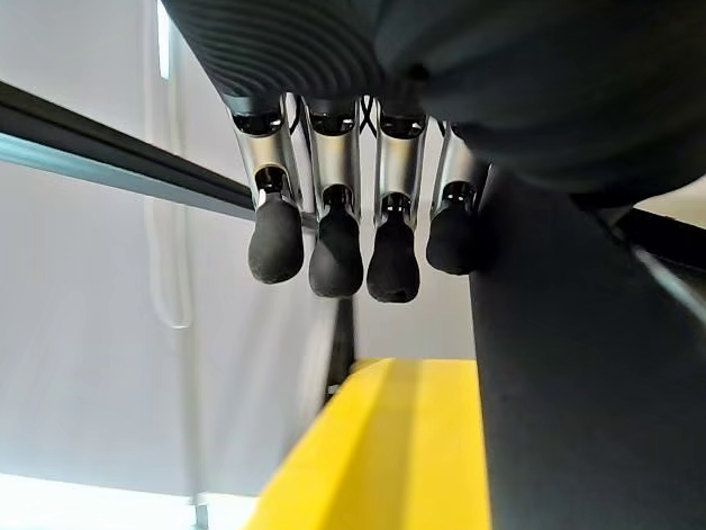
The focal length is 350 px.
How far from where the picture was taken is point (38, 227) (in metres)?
0.85

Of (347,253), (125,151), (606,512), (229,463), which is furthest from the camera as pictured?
(229,463)

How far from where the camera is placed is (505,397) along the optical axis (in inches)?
2.96

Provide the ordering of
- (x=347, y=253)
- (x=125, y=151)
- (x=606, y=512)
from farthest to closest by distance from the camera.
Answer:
(x=125, y=151) → (x=347, y=253) → (x=606, y=512)

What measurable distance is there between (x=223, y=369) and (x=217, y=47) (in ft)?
2.77

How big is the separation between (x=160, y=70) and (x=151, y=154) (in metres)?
0.84

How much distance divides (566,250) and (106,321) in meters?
1.00

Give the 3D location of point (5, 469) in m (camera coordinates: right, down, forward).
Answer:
(-0.886, 0.521, 0.869)

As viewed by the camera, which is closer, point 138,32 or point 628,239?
point 628,239

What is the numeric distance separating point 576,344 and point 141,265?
3.069 ft

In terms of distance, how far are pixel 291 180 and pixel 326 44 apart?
0.05 metres

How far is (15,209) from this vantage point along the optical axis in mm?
853

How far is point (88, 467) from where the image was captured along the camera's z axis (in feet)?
2.78

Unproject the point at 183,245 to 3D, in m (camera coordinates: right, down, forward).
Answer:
(-0.389, -0.042, 0.823)

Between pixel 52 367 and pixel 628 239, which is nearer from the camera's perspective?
pixel 628 239

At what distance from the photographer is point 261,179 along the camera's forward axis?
11.3 centimetres

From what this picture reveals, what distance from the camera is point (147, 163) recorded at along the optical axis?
0.16 meters

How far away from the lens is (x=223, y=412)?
817mm

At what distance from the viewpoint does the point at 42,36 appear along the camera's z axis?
2.786ft

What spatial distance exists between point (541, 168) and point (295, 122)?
0.08 meters

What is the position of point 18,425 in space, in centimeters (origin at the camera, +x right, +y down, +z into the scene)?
(-83.2, 40.1, 86.3)

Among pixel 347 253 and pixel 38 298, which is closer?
pixel 347 253

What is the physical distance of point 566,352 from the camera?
2.46 inches
